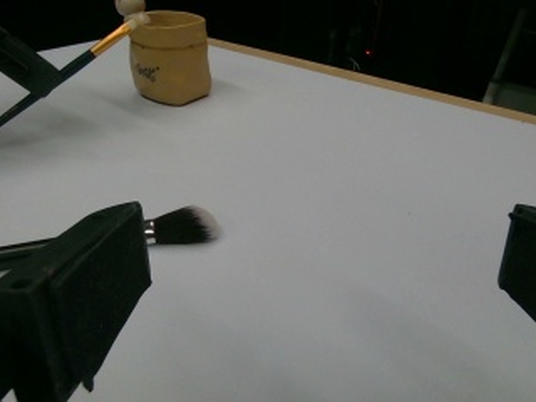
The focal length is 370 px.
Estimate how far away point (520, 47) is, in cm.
136.2
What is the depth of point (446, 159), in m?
0.306
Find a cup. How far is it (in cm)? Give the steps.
Position in the image: (170, 62)
Endpoints: (129, 57), (206, 57)
Span in the image = 206 - 129 = 77 px
True span ≈ 7.7 cm
Distance from the camera = focal length * true span / span in the image = 370 * 7.7 / 77 = 37.0 cm
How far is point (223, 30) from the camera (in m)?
1.463
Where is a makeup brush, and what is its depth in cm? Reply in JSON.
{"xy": [186, 226], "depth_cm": 21.0}
